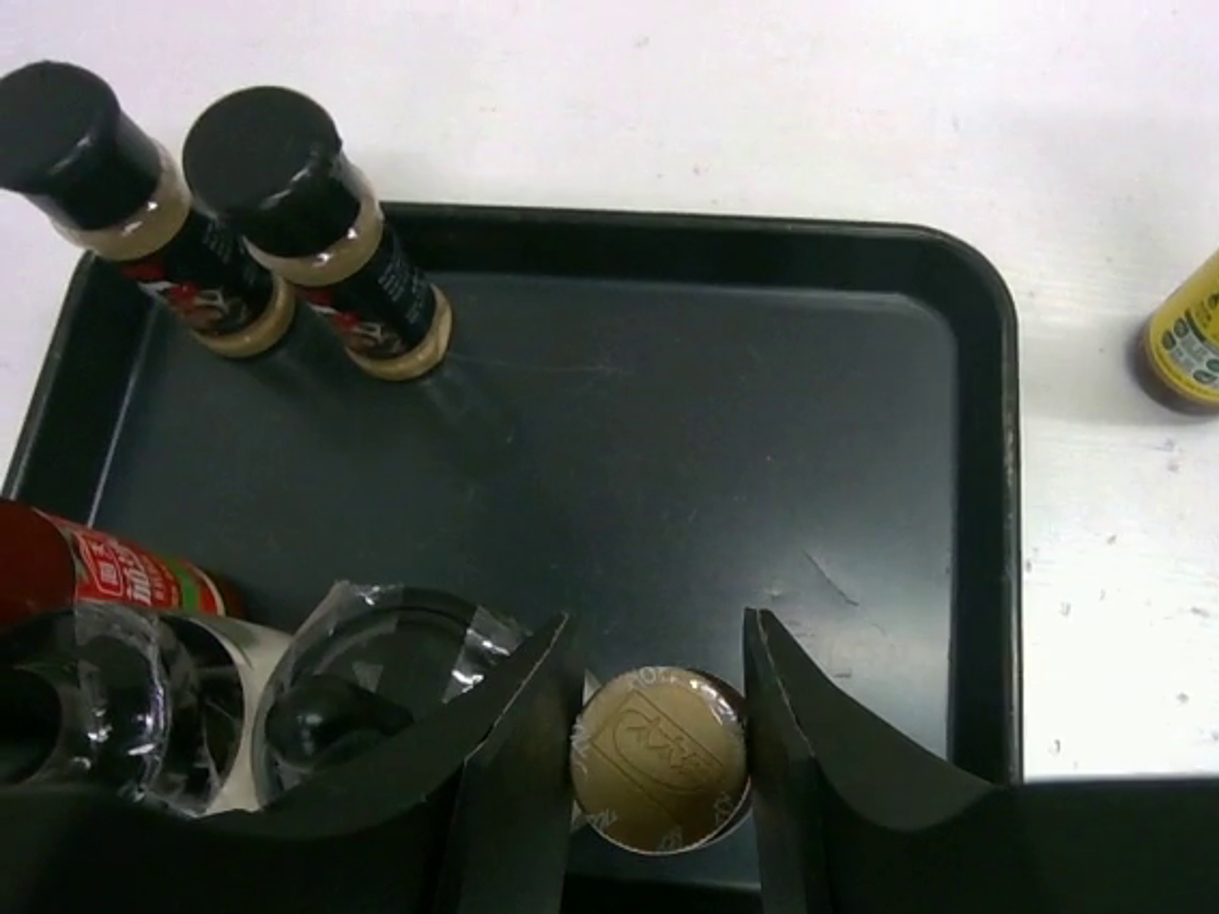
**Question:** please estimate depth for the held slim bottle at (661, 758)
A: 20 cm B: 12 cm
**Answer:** B: 12 cm

